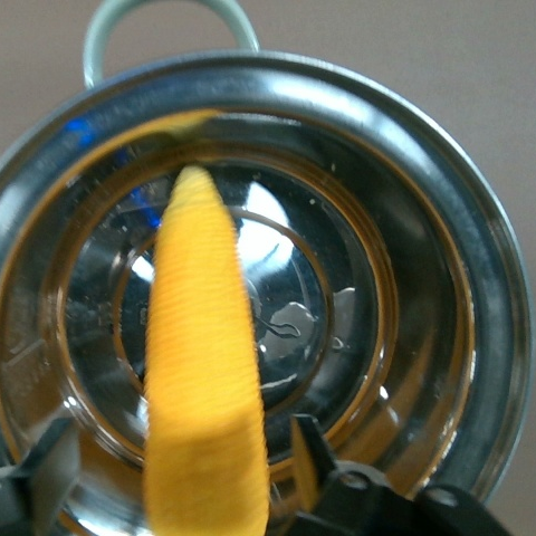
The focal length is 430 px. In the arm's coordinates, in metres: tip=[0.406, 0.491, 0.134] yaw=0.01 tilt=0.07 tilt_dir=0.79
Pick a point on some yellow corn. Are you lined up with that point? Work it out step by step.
Yellow corn: pixel (206, 475)
Going straight down, the gripper lands at: (186, 427)
Error right in the image ≈ 0.007 m
Error up in the image ≈ -0.017 m
Image right, in the arm's axes = (cos(yaw), sin(yaw)) = (cos(0.01), sin(0.01)) = (1.000, 0.010)
Image up, in the arm's axes = (-sin(yaw), cos(yaw)) = (-0.010, 1.000)
Move = error right * image right + error up * image up = 0.007 * (1.000, 0.010) + (-0.017) * (-0.010, 1.000) = (0.007, -0.017) m
Target = tip + move = (0.406, 0.491) + (0.007, -0.017) = (0.413, 0.474) m
Length of the move = sqrt(0.007^2 + (-0.017)^2) = 0.018 m
Lined up (within 0.02 m)? 0.018 < 0.02, so yes
